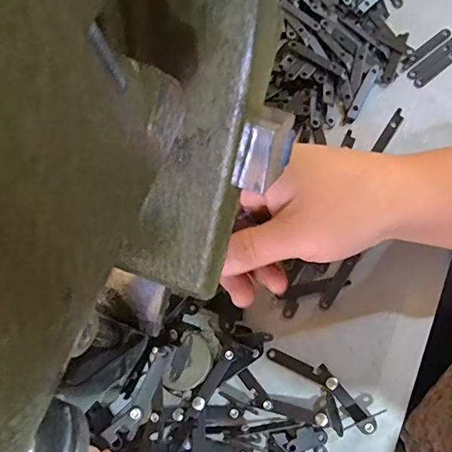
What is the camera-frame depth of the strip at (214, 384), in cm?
30.9
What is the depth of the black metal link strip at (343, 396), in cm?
30.9
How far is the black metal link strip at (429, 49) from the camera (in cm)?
37.8
